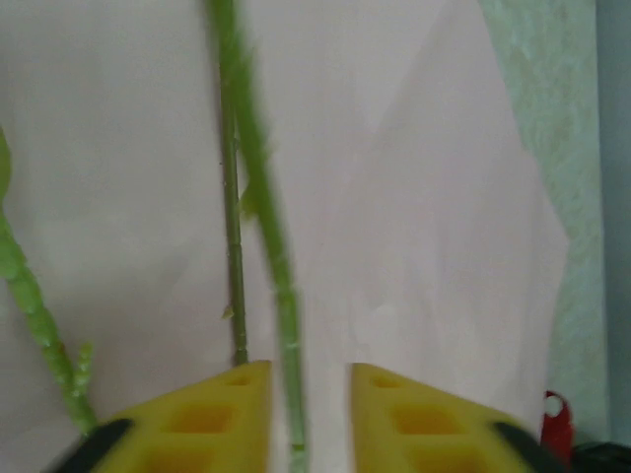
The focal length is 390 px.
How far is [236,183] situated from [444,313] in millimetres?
149

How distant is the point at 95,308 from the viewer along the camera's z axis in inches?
4.11

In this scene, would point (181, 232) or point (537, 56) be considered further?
point (537, 56)

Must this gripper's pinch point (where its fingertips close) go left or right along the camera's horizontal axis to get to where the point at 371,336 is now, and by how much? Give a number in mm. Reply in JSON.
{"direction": "right", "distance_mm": 28}

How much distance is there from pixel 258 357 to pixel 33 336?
0.070m

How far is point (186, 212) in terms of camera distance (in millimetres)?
120

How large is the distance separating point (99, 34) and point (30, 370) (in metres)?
0.088

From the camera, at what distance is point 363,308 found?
0.176 m

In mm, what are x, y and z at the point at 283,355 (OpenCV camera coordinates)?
(-10, 44, 147)

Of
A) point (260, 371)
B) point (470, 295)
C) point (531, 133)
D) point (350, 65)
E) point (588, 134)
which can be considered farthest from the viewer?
point (588, 134)

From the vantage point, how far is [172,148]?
11.6 centimetres

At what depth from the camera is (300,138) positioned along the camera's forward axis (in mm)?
148

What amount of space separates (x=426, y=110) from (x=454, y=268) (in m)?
0.091

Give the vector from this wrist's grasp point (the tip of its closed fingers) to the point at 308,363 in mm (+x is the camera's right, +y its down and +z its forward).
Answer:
(-1, 15, 62)

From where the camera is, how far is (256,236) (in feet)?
0.450

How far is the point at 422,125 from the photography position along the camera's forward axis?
0.199 m

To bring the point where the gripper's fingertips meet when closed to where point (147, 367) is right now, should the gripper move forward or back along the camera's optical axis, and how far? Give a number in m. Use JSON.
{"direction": "forward", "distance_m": 0.021}

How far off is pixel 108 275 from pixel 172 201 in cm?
2.8

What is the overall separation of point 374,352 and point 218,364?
82 mm

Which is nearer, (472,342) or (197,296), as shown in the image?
(197,296)

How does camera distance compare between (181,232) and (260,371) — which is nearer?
(260,371)

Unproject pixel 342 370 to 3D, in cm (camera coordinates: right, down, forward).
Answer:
(1.5, 5.7, 16.9)

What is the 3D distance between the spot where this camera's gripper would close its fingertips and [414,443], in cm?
3.8

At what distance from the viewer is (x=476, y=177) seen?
0.238 metres

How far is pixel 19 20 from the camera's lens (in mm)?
91

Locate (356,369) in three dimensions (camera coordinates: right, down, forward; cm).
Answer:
(1.1, 2.9, 8.6)

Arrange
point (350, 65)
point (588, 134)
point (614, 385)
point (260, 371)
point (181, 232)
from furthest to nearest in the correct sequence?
point (614, 385)
point (588, 134)
point (350, 65)
point (181, 232)
point (260, 371)
